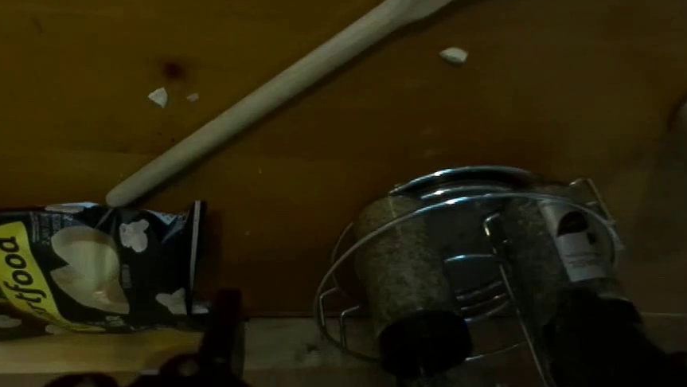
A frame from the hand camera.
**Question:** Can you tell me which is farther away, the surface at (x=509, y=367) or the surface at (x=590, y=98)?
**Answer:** The surface at (x=509, y=367)

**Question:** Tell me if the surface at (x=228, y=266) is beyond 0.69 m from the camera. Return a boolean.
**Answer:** False

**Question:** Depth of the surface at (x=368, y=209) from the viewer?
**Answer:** 0.332 m

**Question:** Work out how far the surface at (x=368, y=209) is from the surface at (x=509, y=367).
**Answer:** 0.167 m

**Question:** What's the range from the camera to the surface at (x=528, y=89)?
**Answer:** 0.307 m

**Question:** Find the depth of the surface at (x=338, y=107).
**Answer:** 0.300 m

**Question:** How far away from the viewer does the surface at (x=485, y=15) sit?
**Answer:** 0.272 m

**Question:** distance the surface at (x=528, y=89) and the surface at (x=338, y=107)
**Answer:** 0.096 m

